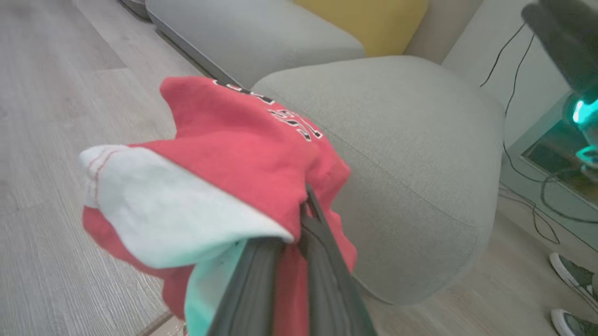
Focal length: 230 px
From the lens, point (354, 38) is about 1081 millimeters away.
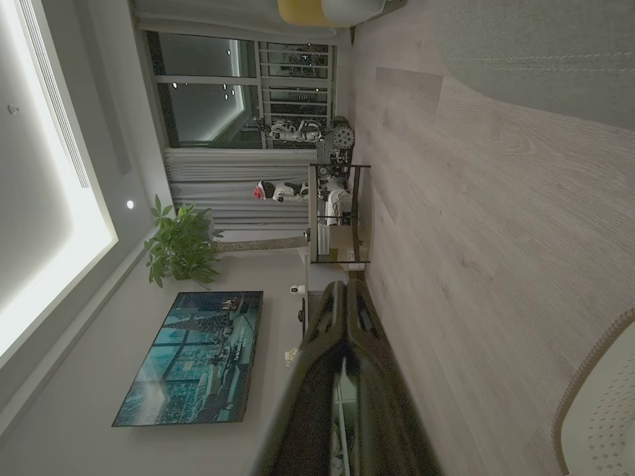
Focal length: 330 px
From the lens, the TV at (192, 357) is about 2419 millimeters away.
